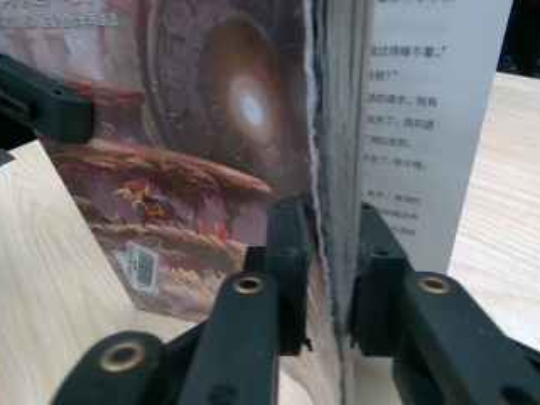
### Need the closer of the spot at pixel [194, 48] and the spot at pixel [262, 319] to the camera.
I'd say the spot at pixel [262, 319].

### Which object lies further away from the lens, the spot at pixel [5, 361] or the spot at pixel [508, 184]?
I'd go with the spot at pixel [508, 184].

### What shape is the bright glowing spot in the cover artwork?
It is roughly oval.

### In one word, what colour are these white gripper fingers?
Black

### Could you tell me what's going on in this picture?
A black gripper is closed around the spine area of a book standing upright and open on a light wood-grain surface. The book has an illustrated cover in reddish-brown and purple tones, and a page of printed Chinese text shows on the other side.

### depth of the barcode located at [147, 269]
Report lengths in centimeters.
It's 21.6 cm away.

